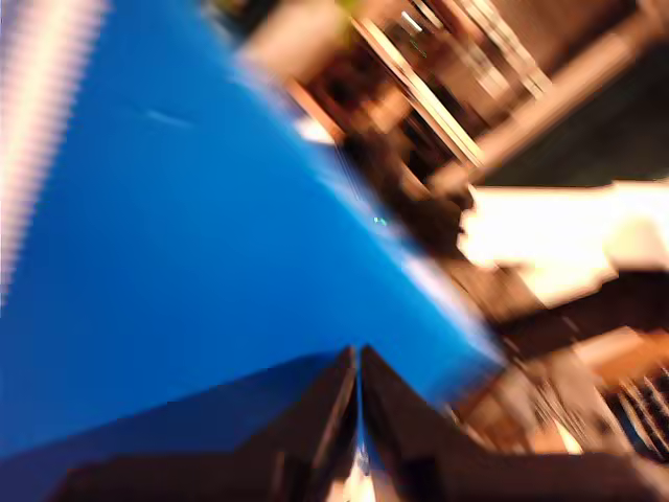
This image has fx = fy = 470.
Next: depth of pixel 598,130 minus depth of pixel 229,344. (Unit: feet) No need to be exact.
~10 feet
